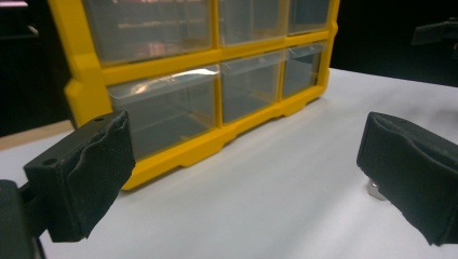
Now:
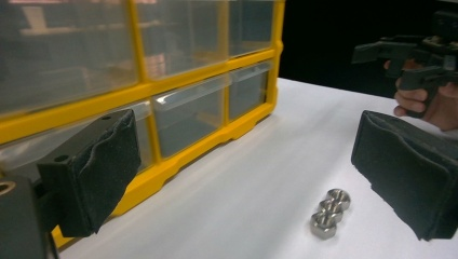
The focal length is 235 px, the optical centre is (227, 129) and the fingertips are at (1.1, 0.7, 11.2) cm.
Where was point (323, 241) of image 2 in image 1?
[381, 201]
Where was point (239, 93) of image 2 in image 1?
[292, 72]
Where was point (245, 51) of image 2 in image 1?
[302, 30]
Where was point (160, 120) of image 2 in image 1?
[225, 84]
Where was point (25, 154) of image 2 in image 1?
[126, 96]
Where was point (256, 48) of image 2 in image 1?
[312, 28]
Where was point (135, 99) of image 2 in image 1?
[207, 62]
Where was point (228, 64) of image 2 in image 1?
[286, 40]
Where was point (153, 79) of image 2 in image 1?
[224, 45]
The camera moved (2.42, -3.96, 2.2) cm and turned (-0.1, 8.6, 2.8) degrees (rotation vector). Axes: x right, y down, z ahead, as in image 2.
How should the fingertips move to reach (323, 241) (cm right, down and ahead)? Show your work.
Match in image 1: (381, 201)
Lens distortion: small
Corrected for the turn = (381, 201) rotated by (0.1, -8.6, -2.8) degrees = (338, 189)
Parallax in y = 189 − 241 = -52 px
Pixels from centre = 189 − 129 = 60 px
Depth = (focal length × move down − pixels from centre × move ahead) / parallax = (235 × (-3.96) − 60 × 2.2) / (-52) = (-930.6 − 132) / (-52) = -1062.6 / (-52) = 20.4 cm
Right of the camera ≈ 8.4 cm
Down from the camera ≈ 9.9 cm
Offset = (right, down, depth) − fingertips = (8.4, 9.9, 20.4) − (1.1, 0.7, 11.2) = (7.3, 9.2, 9.2) cm
Between the fingers? no
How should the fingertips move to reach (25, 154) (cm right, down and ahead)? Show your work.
Match in image 1: (126, 96)
Lens distortion: small
Corrected for the turn = (126, 96) rotated by (0.1, -8.6, -2.8) degrees = (79, 99)
Parallax in y = 99 − 154 = -55 px
Pixels from centre = 99 − 129 = -30 px
Depth = (focal length × move down − pixels from centre × move ahead) / parallax = (235 × (-3.96) − (-30) × 2.2) / (-55) = (-930.6 − (-66)) / (-55) = -864.6 / (-55) = 15.7 cm
Right of the camera ≈ -13.7 cm
Down from the camera ≈ 1.8 cm
Offset = (right, down, depth) − fingertips = (-13.7, 1.8, 15.7) − (1.1, 0.7, 11.2) = (-14.8, 1.1, 4.5) cm
Between the fingers? no
